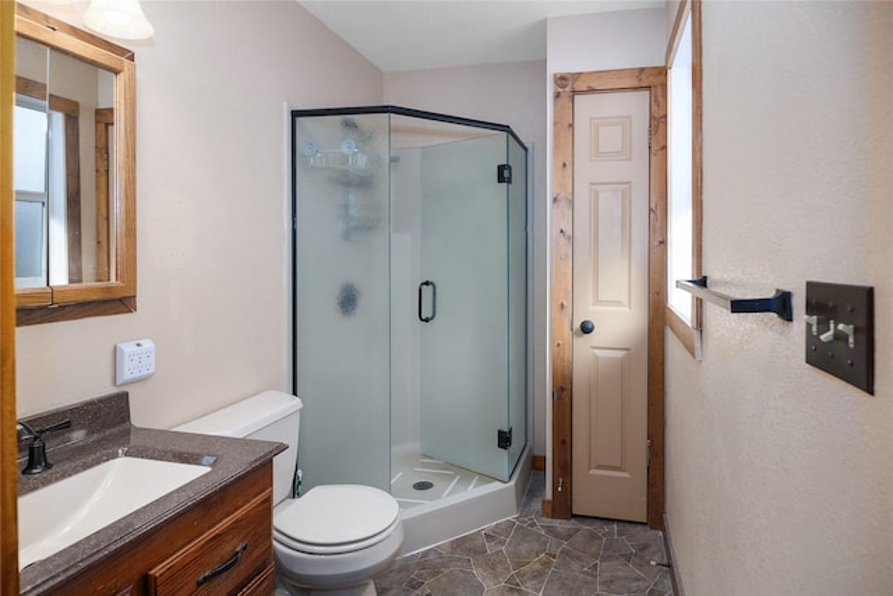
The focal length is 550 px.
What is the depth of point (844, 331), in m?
0.641
